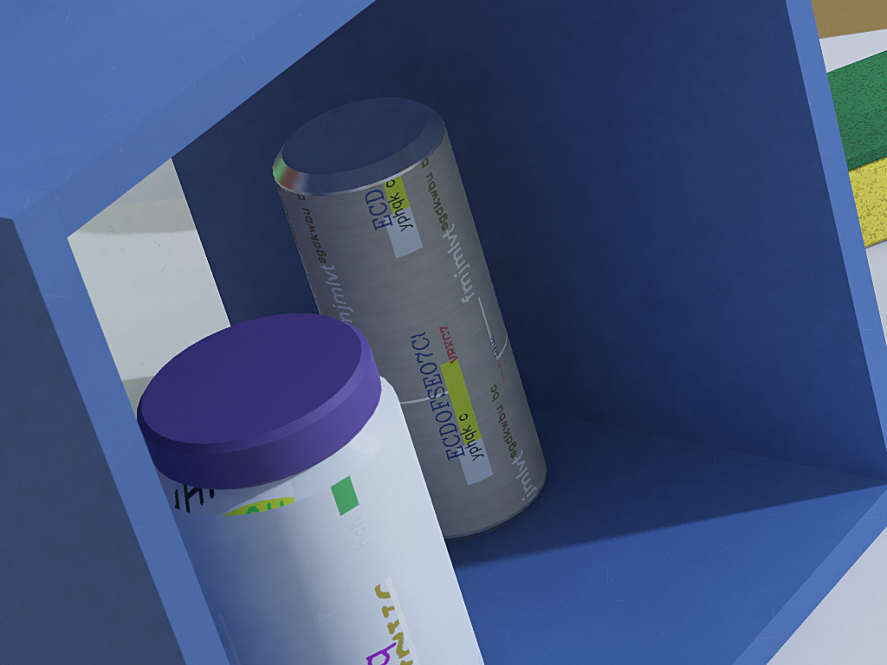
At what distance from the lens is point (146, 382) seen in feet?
3.474

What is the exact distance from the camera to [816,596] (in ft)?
2.755

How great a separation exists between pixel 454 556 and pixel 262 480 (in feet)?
0.499

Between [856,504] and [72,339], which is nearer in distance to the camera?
[72,339]

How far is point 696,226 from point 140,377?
0.933 ft

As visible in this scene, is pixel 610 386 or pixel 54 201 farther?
pixel 610 386

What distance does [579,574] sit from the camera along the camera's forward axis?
86.6cm

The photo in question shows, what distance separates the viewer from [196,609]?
2.096 ft

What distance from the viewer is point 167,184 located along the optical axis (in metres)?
1.197

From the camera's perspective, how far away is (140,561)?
626mm

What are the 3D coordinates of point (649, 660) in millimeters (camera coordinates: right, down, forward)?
(59, 94, 822)

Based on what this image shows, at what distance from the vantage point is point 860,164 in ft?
3.242

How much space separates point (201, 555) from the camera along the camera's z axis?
770 mm

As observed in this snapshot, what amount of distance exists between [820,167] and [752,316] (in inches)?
2.66

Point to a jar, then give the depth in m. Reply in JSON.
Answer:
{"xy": [303, 500], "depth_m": 0.753}

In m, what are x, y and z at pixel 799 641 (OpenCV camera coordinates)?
(0.103, 0.089, 0.830)

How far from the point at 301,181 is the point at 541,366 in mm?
134

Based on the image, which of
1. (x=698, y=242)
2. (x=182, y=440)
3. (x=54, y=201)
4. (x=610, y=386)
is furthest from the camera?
(x=610, y=386)
